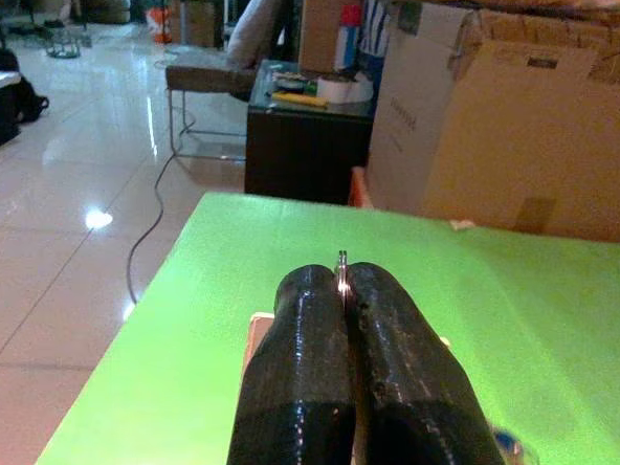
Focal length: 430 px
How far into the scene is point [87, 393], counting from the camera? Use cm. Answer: 29.7 centimeters.
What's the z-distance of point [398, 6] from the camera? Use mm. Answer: 728 millimeters.
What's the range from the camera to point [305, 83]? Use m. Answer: 1.045 meters.
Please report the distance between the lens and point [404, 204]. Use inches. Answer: 25.0 inches.
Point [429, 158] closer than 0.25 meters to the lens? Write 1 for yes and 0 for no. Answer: 0
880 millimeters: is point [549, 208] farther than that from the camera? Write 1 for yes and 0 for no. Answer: 0
